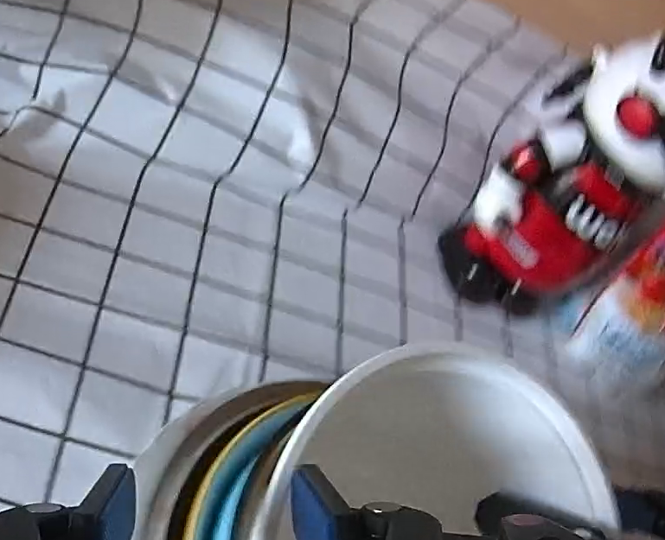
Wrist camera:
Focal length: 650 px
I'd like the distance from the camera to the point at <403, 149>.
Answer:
Roughly 18.2 in.
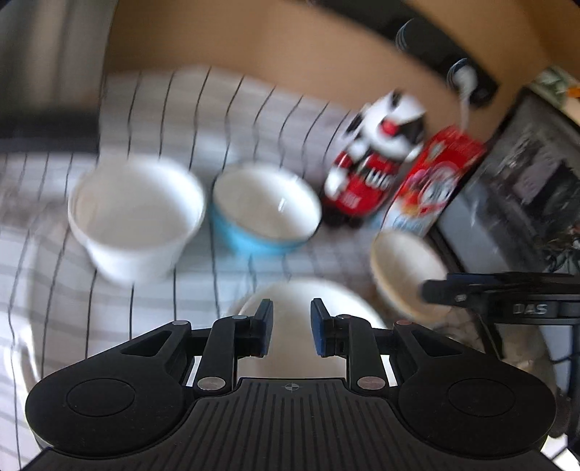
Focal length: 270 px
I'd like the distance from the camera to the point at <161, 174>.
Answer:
Roughly 11.9 in.
